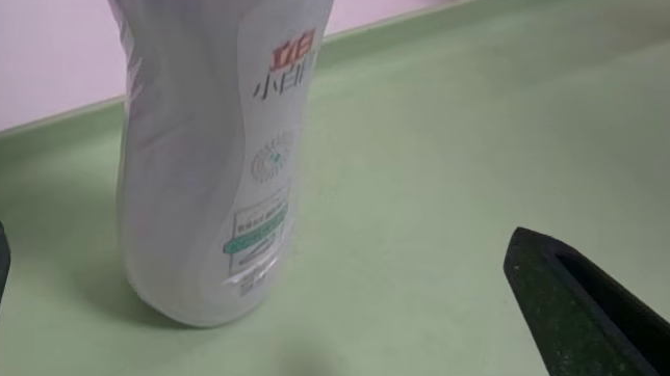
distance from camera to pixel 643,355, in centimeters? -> The camera is 9.8 centimeters from pixel 643,355.
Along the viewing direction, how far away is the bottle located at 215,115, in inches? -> Its depth is about 4.7 inches.
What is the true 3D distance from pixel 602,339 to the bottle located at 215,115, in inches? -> I'd say 2.7 inches.
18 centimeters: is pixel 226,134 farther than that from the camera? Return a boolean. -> False
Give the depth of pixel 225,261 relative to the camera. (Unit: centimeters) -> That's 15.2 centimeters.
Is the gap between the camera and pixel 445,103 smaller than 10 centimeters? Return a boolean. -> False
